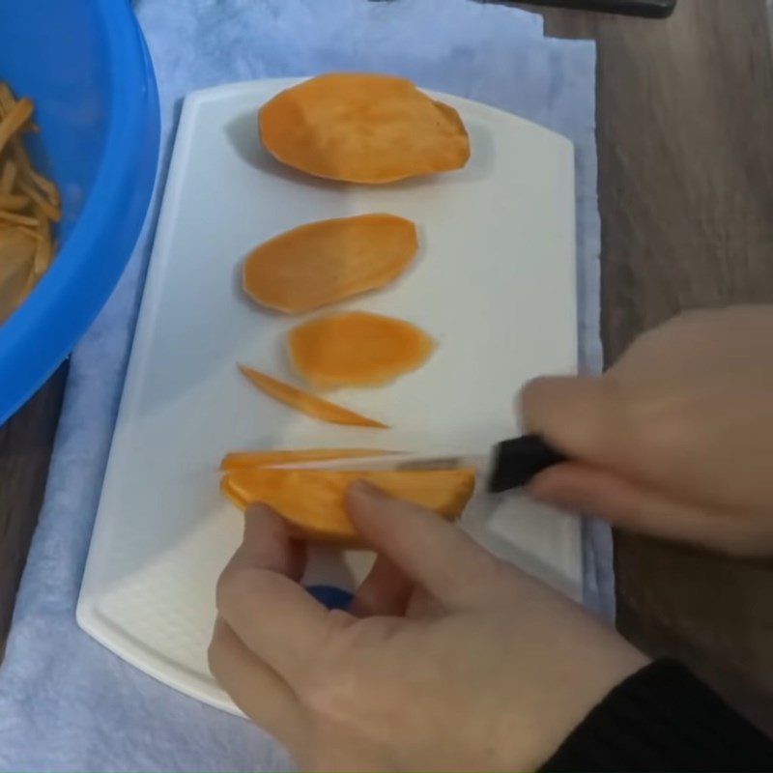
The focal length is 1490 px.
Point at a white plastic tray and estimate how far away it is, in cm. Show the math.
Position in the image: (217, 327)
Opposite edges: (77, 612), (551, 133)
Span in the image = sqrt((551 - 77)**2 + (612 - 133)**2) = 674 px
Actual span ~ 36.5 cm
Depth = focal length * actual span / span in the image = 1490 * 36.5 / 674 = 80.7 cm
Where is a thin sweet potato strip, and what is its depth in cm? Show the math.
Position in the image: (296, 456)
Opposite edges: (220, 462), (396, 452)
Span in the image = sqrt((396 - 220)**2 + (462 - 452)**2) = 176 px
Actual span ~ 9.0 cm
Depth = focal length * actual span / span in the image = 1490 * 9.0 / 176 = 76.2 cm
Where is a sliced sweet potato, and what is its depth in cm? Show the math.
Position in the image: (329, 491)
Opposite edges: (229, 497), (472, 489)
Span in the image = sqrt((472 - 229)**2 + (497 - 489)**2) = 243 px
Actual span ~ 12.0 cm
Depth = focal length * actual span / span in the image = 1490 * 12.0 / 243 = 73.6 cm
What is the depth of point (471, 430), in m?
0.786
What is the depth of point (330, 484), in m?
0.737
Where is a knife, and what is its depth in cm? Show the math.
Position in the image: (491, 467)
Opposite edges: (282, 467), (566, 458)
Span in the image = sqrt((566 - 282)**2 + (467 - 458)**2) = 284 px
Actual span ~ 13.9 cm
Depth = focal length * actual span / span in the image = 1490 * 13.9 / 284 = 72.9 cm
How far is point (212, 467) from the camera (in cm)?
76.7
